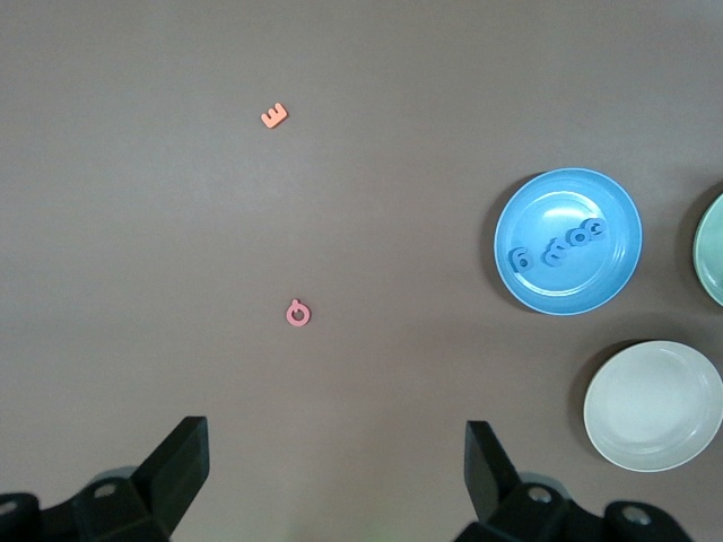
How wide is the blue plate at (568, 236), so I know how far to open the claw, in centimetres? Approximately 19.5 cm
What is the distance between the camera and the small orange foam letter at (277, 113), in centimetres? Approximately 58.6 cm
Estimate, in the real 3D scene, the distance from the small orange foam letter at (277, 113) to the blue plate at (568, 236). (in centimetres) Approximately 42.9 cm
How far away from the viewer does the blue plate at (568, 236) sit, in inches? Approximately 23.5 in
